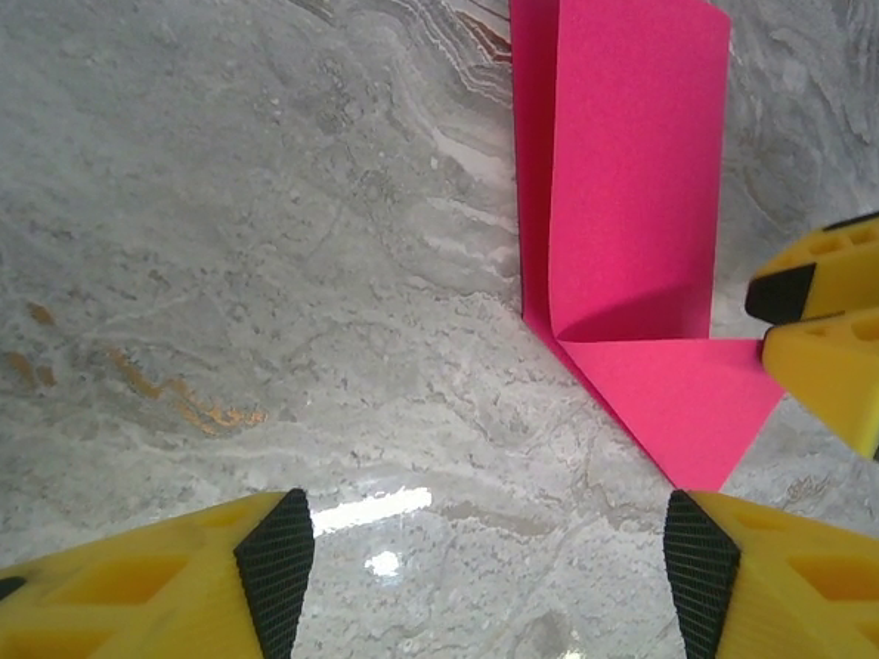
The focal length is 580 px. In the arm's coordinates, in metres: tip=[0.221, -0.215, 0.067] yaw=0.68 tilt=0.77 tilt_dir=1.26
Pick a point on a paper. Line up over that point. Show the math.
Paper: at (618, 53)
Going straight down, the gripper lands at: (338, 443)
Gap right in the image: about 0.083 m
Gap up in the image: about 0.104 m
Image right, in the arm's axes = (cos(yaw), sin(yaw)) = (cos(0.68), sin(0.68)) = (0.778, 0.629)
Image up, in the arm's axes = (-sin(yaw), cos(yaw)) = (-0.629, 0.778)
Move = gap right * image right + gap up * image up = 0.083 * (0.778, 0.629) + 0.104 * (-0.629, 0.778) = (-0.001, 0.133) m
Target = tip + move = (0.221, -0.215) + (-0.001, 0.133) = (0.220, -0.082) m
Distance to move = sqrt((-0.001)^2 + 0.133^2) = 0.133 m
Lined up before moving (within 0.02 m)? 0.133 >= 0.02, so no
